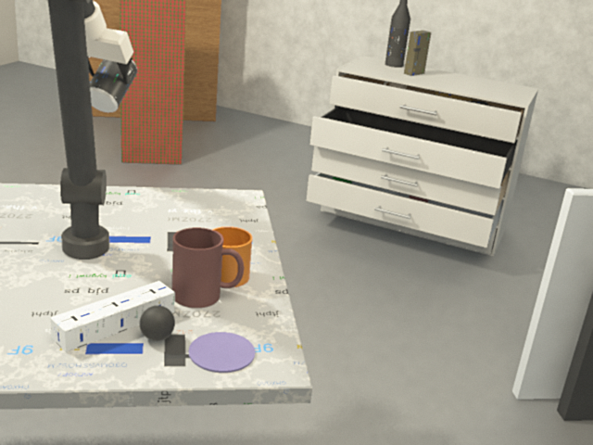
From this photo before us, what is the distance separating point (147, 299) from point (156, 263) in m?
0.185

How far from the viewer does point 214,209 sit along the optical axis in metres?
1.550

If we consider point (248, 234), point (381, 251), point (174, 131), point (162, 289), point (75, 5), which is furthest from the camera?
point (174, 131)

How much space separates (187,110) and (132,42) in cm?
84.3

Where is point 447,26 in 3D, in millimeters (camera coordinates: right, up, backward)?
(725, 944, -3602)

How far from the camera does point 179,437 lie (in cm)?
181.7

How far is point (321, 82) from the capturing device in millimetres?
3969

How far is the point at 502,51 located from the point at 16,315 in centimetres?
293.8

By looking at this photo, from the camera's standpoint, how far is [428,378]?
6.959 ft

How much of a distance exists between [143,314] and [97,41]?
61.4 centimetres

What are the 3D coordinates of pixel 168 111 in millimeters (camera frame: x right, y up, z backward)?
(-564, 487, -3289)

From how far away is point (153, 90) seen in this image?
10.625 feet

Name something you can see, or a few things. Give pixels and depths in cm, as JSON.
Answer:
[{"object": "mug", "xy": [200, 267], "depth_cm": 117.5}, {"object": "can", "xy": [109, 85], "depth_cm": 152.9}]

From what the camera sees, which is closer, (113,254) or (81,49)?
(81,49)

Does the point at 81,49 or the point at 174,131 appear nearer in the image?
the point at 81,49

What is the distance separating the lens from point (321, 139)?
2.710 m

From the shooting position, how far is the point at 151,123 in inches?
130.01

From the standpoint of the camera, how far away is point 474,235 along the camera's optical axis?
263.0cm
